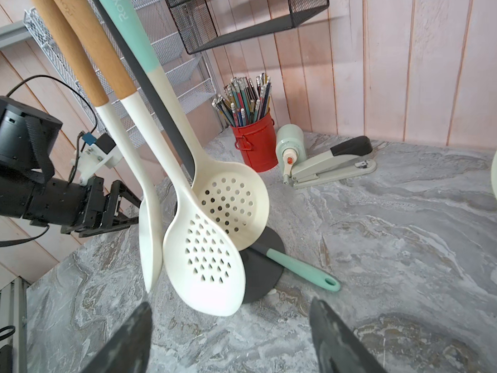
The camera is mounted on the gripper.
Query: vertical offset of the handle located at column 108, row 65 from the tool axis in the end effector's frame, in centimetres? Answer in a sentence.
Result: For the arm to point straight at the handle located at column 108, row 65, its up/down shift in the end effector's frame is 7.7cm up.
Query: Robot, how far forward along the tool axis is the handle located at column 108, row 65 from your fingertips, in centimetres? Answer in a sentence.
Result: The approach depth from the fingertips to the handle located at column 108, row 65 is about 14.5cm.
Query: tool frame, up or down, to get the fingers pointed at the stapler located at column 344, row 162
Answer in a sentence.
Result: For pointing at the stapler located at column 344, row 162, the required vertical shift in the gripper's frame is down.
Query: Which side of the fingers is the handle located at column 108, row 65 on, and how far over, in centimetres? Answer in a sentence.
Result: Taken left-right from the claw, the handle located at column 108, row 65 is located 10.2cm left.
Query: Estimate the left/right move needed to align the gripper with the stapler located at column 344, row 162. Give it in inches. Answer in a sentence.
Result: The lateral offset of the stapler located at column 344, row 162 from the gripper fingertips is 7.9in right.
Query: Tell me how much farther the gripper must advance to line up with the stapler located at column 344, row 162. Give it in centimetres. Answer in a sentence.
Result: The forward offset of the stapler located at column 344, row 162 from the gripper's fingertips along the tool axis is 34.9cm.
